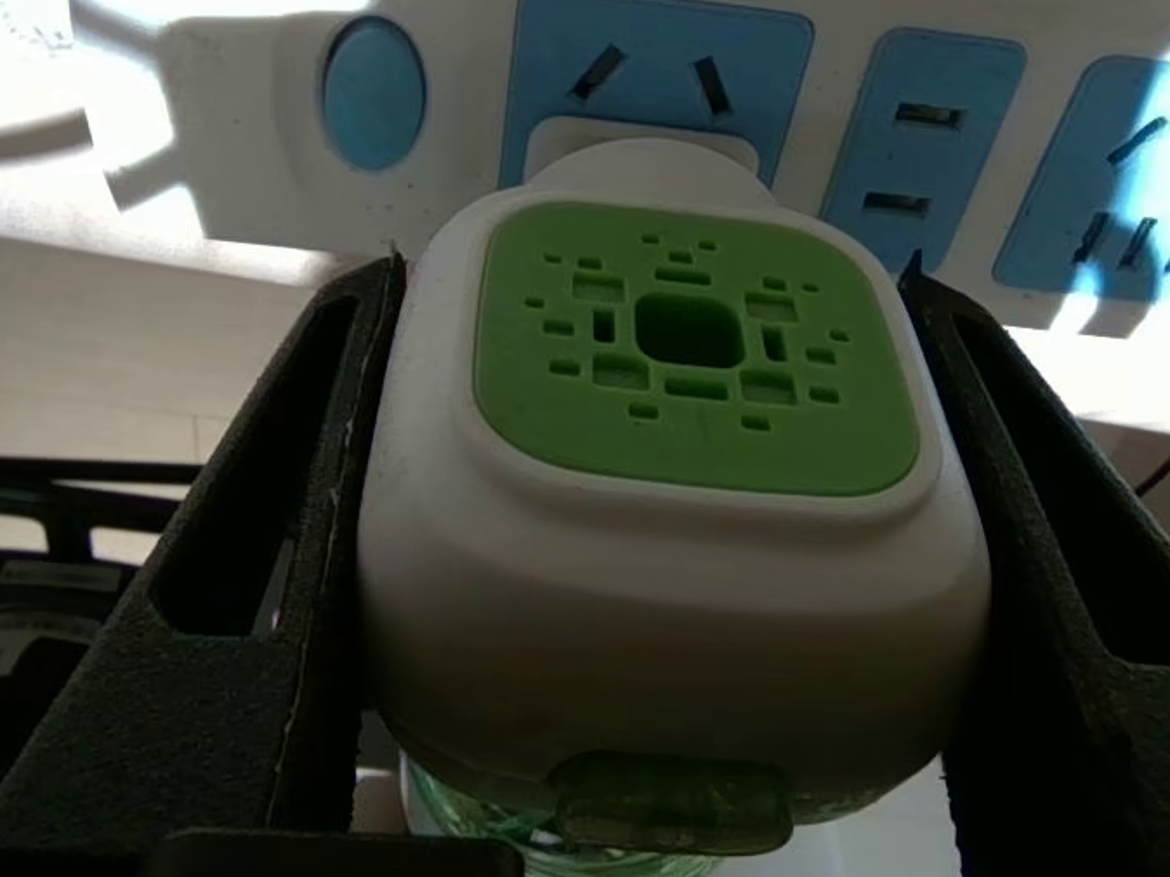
Q: Could you estimate how far the green square is from the camera in centimetres?
A: Around 9.4cm.
Q: For a two-finger grasp, how wide is the green square in centimetres?
A: About 3.4cm across.
